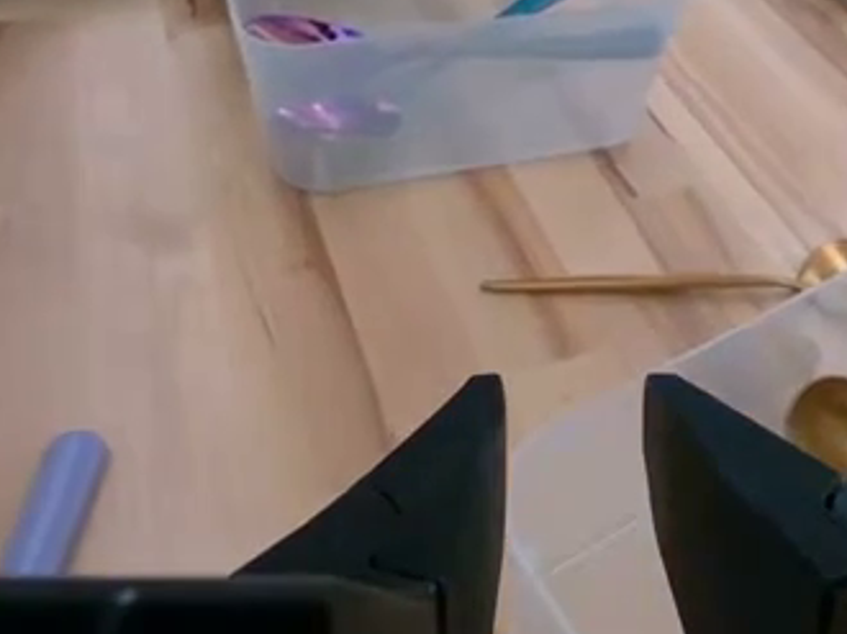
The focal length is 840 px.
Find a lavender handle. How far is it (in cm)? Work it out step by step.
Pixel: (60, 499)
Edges: (29, 495), (86, 517)
Apparent size = √((86 − 29)² + (517 − 495)²) = 61 px
Physical size ≈ 1.9 cm
Distance = focal length × physical size / apparent size = 840 × 1.9 / 61 = 26.2 cm
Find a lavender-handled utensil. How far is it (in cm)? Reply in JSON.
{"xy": [355, 116], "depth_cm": 34.9}
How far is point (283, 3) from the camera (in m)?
0.46
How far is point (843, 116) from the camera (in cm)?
45.7
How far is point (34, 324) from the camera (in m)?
0.30
